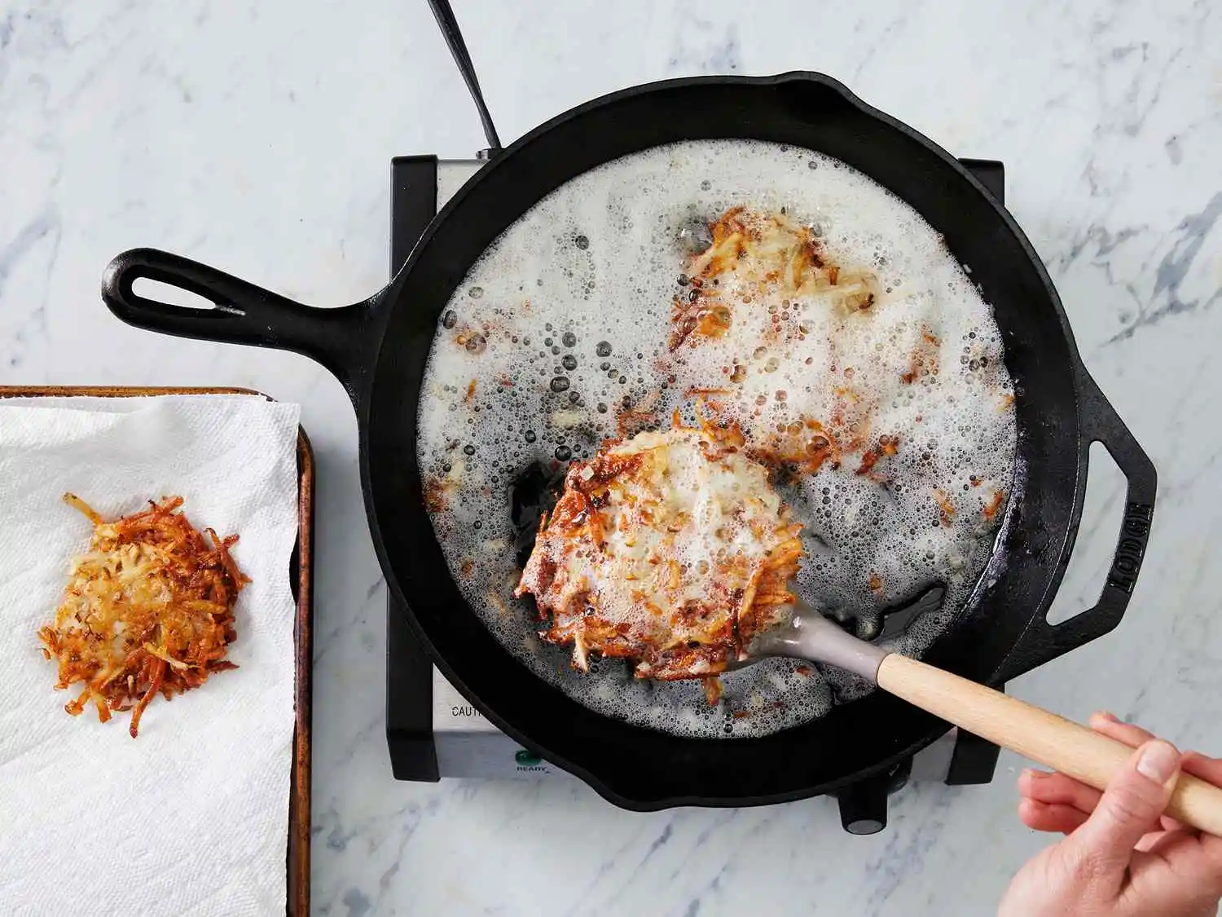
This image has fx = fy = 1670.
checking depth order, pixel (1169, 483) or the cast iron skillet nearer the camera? cast iron skillet
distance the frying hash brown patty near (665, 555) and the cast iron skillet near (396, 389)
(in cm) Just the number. 14.2
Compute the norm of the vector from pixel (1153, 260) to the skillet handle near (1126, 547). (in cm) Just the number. 23.6
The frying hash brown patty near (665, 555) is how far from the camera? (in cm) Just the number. 69.4
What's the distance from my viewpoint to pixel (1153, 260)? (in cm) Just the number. 85.8
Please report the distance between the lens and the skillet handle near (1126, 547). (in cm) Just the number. 67.9
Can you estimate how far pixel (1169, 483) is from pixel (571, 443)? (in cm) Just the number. 31.3
